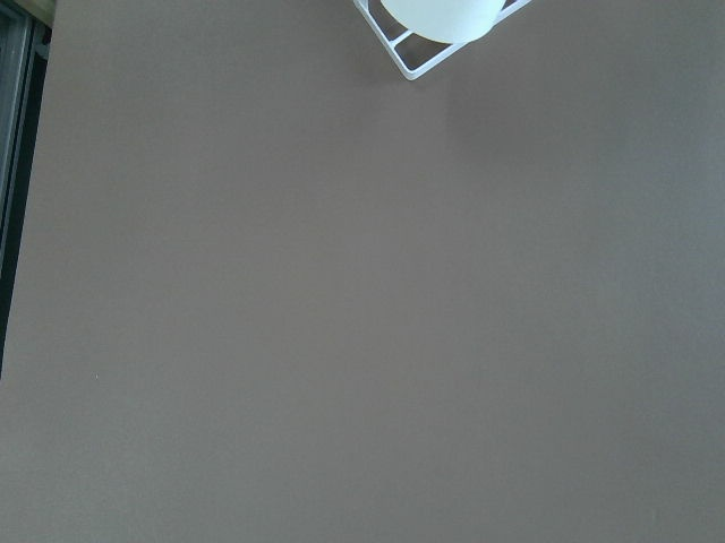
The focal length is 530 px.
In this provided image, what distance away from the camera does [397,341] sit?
14.67 inches

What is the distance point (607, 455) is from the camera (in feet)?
1.200

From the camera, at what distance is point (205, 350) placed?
381 mm

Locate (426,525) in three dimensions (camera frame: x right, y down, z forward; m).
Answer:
(0.045, 0.178, 0.373)

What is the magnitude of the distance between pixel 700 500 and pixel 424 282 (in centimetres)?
24.4

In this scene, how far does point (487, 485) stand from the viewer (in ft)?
1.216

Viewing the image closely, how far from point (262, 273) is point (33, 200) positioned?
0.589ft

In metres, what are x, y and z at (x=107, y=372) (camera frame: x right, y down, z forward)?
(-0.188, 0.072, 0.386)

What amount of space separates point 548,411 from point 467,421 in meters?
0.057

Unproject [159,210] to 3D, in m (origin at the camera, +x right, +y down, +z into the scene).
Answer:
(-0.148, -0.046, 0.382)

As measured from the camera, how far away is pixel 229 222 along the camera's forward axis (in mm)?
378

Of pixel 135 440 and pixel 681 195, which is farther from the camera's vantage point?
pixel 135 440

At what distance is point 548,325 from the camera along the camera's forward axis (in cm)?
36.6

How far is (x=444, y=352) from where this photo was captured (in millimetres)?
371

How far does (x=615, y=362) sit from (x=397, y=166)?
0.204m

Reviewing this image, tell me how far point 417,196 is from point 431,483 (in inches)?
8.01

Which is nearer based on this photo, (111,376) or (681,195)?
(681,195)

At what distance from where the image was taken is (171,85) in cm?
37.9

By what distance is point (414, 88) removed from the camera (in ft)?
1.209

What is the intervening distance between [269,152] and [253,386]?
168 mm
